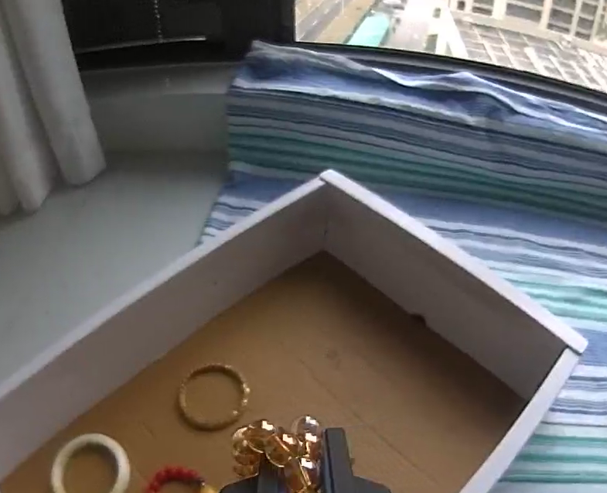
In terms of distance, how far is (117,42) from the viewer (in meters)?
0.699

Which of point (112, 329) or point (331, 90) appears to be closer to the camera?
point (112, 329)

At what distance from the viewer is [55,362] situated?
331mm

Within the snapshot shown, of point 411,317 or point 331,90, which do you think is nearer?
point 411,317

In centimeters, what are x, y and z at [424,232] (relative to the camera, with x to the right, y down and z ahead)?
(10.8, -1.4, 41.7)

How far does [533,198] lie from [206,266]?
1.464ft

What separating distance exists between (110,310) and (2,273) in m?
0.282

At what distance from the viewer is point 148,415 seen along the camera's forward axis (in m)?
0.385

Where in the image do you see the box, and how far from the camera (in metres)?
[459,281], 0.399 metres

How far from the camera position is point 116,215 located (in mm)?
593

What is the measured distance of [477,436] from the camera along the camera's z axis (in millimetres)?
370

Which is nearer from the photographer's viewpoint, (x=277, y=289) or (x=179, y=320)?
(x=179, y=320)

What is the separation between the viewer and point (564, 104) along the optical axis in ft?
1.955

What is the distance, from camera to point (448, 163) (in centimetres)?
59.4

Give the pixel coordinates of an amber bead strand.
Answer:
(297,482)

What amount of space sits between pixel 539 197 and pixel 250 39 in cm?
46.0

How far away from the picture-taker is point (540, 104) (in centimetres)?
57.6

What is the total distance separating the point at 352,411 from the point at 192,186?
14.98 inches

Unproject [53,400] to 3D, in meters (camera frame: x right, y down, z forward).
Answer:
(-0.211, 0.123, 0.347)
